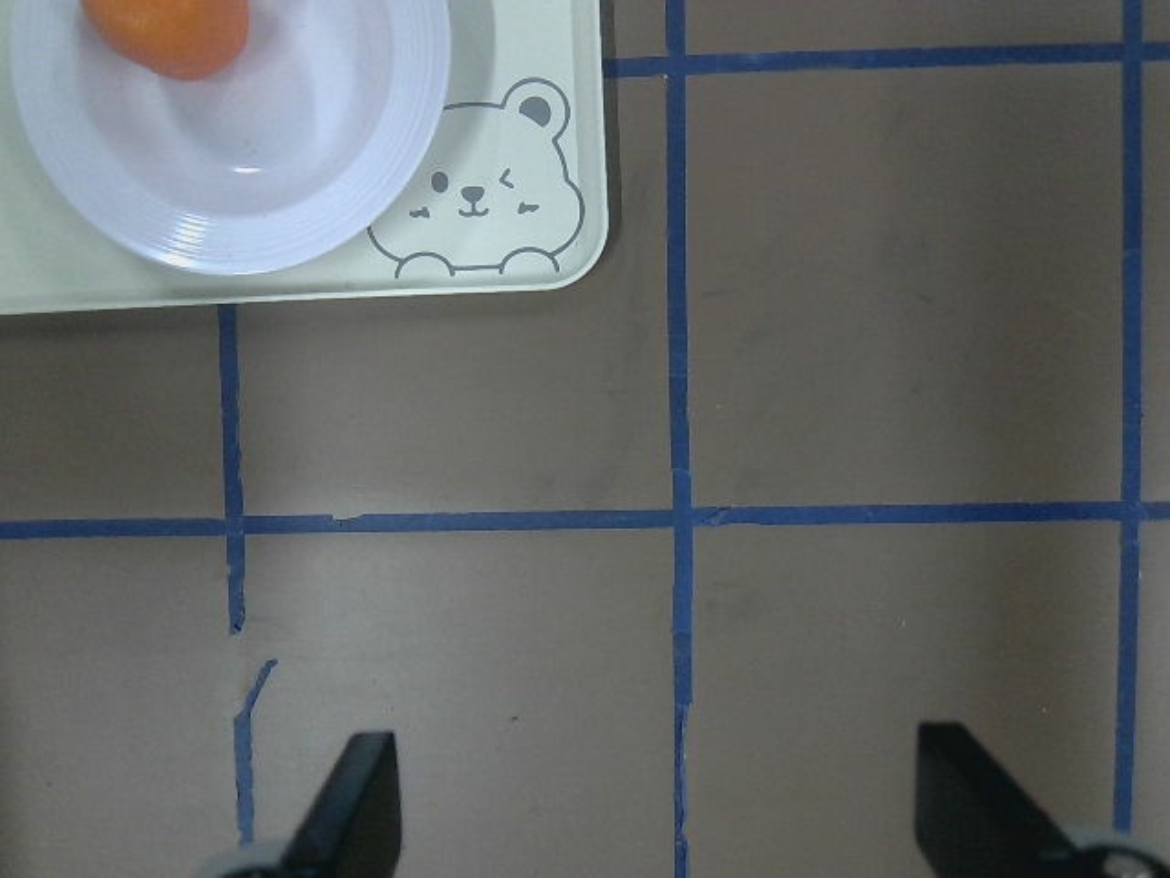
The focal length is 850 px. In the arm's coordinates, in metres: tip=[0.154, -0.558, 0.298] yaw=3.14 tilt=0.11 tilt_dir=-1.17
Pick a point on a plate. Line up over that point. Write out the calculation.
Plate: at (350, 183)
Where the gripper would land: (637, 550)
Gap right in the image ≈ -0.150 m
Gap up in the image ≈ 0.199 m
Image right, in the arm's axes = (cos(yaw), sin(yaw)) = (cos(3.14), sin(3.14)) = (-1.000, 0.002)
Image up, in the arm's axes = (-sin(yaw), cos(yaw)) = (-0.002, -1.000)
Move = gap right × image right + gap up × image up = -0.150 × (-1.000, 0.002) + 0.199 × (-0.002, -1.000) = (0.150, -0.199) m
Goal = tip + move = (0.154, -0.558) + (0.150, -0.199) = (0.304, -0.757) m
Length of the move = √(0.150² + (-0.199)²) = 0.249 m
Lined up before moving (within 0.02 m)? 0.249 ≥ 0.02, so no
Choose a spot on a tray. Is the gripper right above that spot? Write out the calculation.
Tray: at (551, 256)
Where the gripper would land: (637, 550)
Gap right in the image ≈ -0.044 m
Gap up in the image ≈ 0.158 m
Image right, in the arm's axes = (cos(yaw), sin(yaw)) = (cos(3.14), sin(3.14)) = (-1.000, 0.002)
Image up, in the arm's axes = (-sin(yaw), cos(yaw)) = (-0.002, -1.000)
Move = gap right × image right + gap up × image up = -0.044 × (-1.000, 0.002) + 0.158 × (-0.002, -1.000) = (0.044, -0.158) m
Goal = tip + move = (0.154, -0.558) + (0.044, -0.158) = (0.198, -0.716) m
Length of the move = √(0.044² + (-0.158)²) = 0.164 m
Lined up (within 0.02 m)? 0.164 ≥ 0.02, so no
